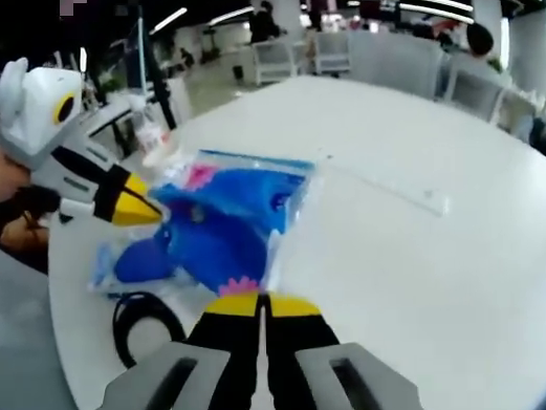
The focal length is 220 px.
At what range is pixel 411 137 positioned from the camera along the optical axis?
431mm

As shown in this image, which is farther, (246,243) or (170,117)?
(170,117)

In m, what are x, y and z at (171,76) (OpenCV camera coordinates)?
(-2.306, -2.951, 4.084)

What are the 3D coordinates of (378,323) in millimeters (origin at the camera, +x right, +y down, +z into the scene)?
(112, 124, 190)

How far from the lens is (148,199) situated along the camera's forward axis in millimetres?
185

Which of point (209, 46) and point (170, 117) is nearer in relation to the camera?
point (170, 117)

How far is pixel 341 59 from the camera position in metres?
2.255

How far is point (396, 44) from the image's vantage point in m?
0.739

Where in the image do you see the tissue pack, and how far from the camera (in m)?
(218,221), 0.158 m

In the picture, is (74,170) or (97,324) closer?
(74,170)

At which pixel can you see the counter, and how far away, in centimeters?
(417, 253), 23.7 centimeters

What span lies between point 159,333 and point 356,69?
1254 mm

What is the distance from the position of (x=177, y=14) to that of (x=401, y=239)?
5.852 metres

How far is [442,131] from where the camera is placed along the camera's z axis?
44.1 cm

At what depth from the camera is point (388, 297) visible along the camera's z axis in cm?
20.8

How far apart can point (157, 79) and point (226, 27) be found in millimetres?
4650

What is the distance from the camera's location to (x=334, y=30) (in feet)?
7.008

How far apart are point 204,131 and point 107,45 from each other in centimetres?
521.2

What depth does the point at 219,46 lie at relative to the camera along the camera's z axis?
390.7cm
